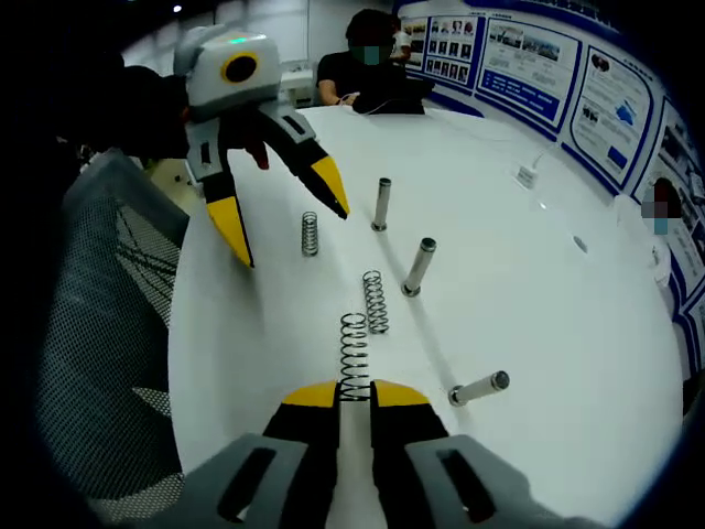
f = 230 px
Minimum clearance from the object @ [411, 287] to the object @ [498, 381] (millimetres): 83
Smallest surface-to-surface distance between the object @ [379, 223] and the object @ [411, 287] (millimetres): 69
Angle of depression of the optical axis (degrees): 51
